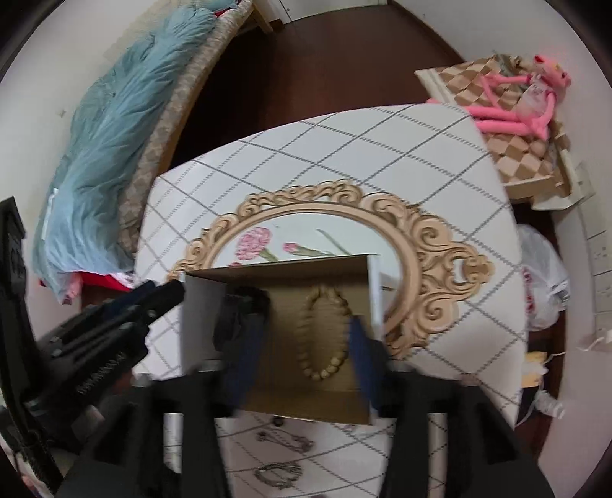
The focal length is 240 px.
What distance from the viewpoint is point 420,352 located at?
18.6 centimetres

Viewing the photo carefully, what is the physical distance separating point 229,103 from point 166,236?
3.799ft

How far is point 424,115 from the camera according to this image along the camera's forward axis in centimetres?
22.9

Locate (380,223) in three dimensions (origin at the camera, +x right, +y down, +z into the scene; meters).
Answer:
(0.076, -0.037, 0.225)

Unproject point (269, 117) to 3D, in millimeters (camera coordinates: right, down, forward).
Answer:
(-160, -662, 941)

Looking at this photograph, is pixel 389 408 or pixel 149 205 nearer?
pixel 389 408

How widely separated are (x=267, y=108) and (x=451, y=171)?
3.437 feet

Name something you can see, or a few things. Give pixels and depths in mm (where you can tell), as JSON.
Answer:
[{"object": "cardboard box", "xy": [306, 383], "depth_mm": 214}, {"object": "tan beaded bracelet", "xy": [323, 333]}]

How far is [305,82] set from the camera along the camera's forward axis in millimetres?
932

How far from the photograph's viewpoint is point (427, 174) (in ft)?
0.710

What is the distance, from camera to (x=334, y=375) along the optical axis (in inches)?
8.12

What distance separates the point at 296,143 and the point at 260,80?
1.202 metres

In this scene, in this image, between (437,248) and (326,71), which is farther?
(326,71)

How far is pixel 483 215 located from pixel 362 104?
2.780ft

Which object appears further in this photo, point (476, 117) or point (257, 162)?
point (476, 117)

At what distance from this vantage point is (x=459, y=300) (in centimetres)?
18.3

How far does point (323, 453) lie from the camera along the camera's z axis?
0.622 ft

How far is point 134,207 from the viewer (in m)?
0.459
